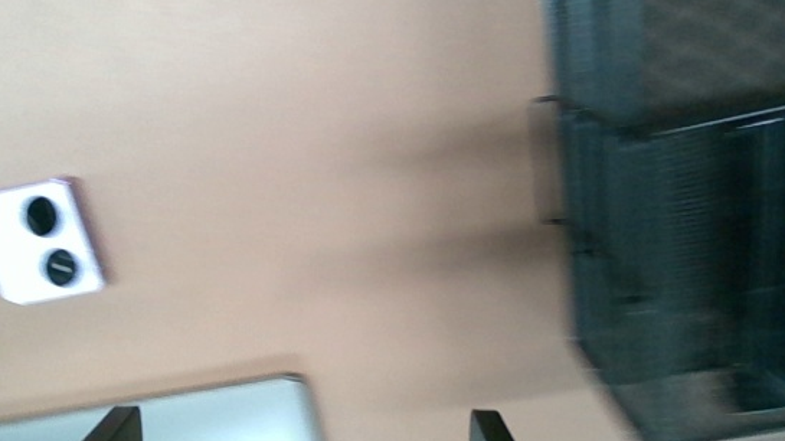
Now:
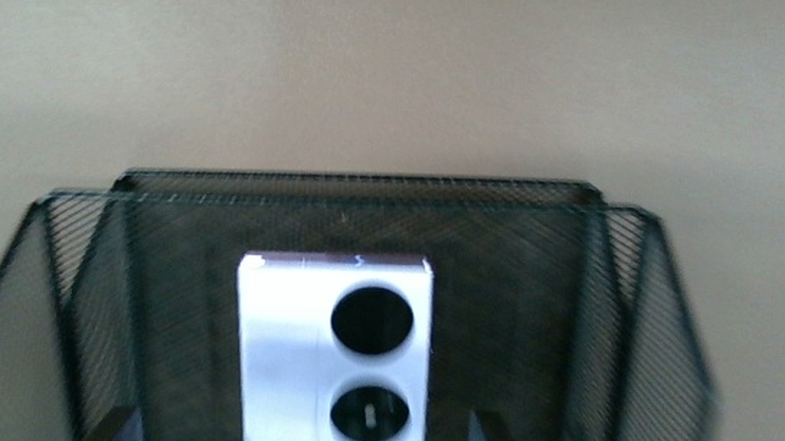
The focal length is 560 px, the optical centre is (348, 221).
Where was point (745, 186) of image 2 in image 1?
out of view
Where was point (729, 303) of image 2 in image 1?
out of view
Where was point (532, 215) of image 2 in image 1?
out of view
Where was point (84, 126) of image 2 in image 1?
out of view
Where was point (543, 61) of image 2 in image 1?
out of view
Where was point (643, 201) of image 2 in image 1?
out of view
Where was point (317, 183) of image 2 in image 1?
out of view
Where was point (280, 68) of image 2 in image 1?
out of view
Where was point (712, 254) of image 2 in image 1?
out of view
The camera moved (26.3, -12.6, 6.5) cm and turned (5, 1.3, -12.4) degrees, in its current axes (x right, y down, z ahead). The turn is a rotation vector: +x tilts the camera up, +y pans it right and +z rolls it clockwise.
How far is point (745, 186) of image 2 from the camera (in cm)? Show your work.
Match in image 1: out of view, so can't triangulate
Depth by eye ≈ 28.3 cm
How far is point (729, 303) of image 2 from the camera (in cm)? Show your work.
Match in image 1: out of view, so can't triangulate
Depth by eye ≈ 29.6 cm
